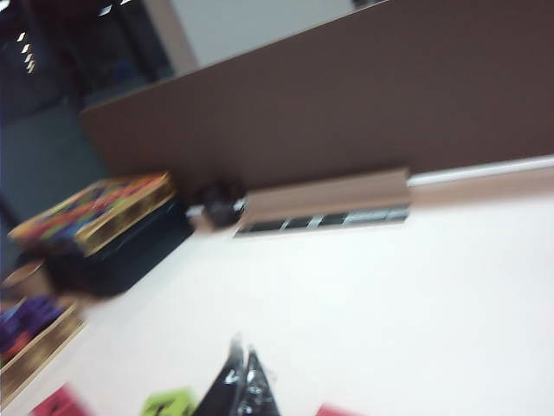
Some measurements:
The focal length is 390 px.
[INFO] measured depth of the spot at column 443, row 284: 503 millimeters
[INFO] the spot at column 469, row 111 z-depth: 688 millimeters
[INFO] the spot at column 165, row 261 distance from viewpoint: 855 millimeters
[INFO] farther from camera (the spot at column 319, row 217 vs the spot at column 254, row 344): the spot at column 319, row 217
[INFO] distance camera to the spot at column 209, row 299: 664 millimeters
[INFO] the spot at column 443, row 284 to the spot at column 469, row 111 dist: 344 millimeters
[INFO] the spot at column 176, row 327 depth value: 629 millimeters
